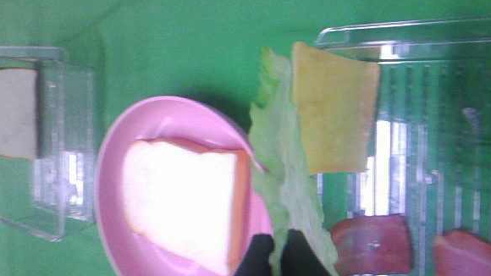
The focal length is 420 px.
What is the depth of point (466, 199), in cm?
28.1
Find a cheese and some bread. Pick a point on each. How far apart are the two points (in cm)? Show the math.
Cheese: at (333, 88), depth ≈ 27.7 cm
Bread: at (185, 189), depth ≈ 36.6 cm
Offset in the image plane ≈ 13.6 cm
Depth offset = 36.6 - 27.7 = 8.9 cm
Distance = √(offset in the image plane² + depth offset²) = √(13.6² + 8.9²) = 16.3 cm
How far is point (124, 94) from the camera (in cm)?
43.7
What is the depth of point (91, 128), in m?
0.462
